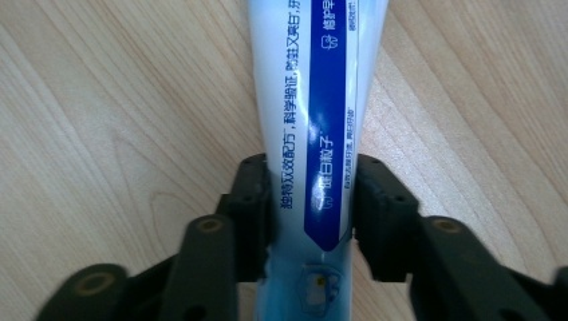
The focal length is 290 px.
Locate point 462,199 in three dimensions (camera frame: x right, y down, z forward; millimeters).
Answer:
(74, 17, 120)

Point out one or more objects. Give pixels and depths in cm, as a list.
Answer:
- tube (315, 134): 7.7 cm

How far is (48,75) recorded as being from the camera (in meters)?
0.120

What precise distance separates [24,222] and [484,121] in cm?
19.9

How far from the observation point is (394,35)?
0.115 metres

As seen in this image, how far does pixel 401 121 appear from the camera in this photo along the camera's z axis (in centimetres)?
11.8

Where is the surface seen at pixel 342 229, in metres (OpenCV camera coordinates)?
(0.016, 0.019, 0.080)

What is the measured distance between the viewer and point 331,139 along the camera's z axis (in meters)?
0.077

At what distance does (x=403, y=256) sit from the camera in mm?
72

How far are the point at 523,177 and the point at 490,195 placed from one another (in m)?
0.015

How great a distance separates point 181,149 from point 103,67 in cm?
4.6

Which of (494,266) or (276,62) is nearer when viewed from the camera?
(494,266)

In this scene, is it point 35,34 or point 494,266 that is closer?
point 494,266

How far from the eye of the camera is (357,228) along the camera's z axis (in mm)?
85

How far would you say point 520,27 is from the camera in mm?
114

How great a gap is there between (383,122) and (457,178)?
38 millimetres

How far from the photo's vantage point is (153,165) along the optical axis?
0.122 metres

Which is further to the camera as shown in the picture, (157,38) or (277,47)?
(157,38)
